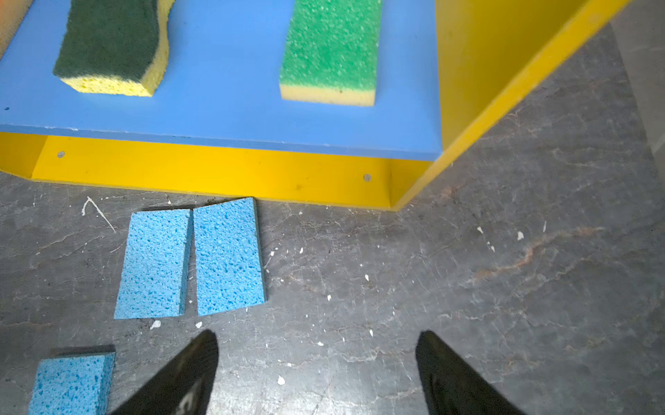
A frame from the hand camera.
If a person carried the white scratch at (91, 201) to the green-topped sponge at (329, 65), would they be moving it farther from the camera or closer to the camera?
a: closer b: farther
a

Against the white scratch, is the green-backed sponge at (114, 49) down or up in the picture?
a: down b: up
b

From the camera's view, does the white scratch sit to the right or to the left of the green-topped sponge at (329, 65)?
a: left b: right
a

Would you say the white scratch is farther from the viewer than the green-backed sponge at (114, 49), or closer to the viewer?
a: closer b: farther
b

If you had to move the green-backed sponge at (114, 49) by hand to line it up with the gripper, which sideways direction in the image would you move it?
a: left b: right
b

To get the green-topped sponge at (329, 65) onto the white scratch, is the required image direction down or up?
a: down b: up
a

